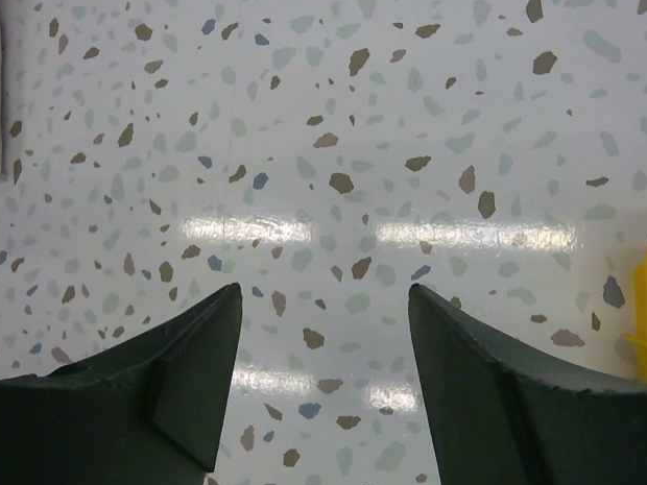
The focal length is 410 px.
Question: Estimate the distance from the camera to pixel (309,342).
Answer: roughly 13.0 inches

Question: So how far away from us is pixel (588,271) in this picture?
Answer: roughly 11.1 inches

Question: Need depth of pixel (490,350) from the camera.
Answer: roughly 3.4 inches

Question: Estimate depth: pixel (358,439).
Answer: roughly 12.4 inches

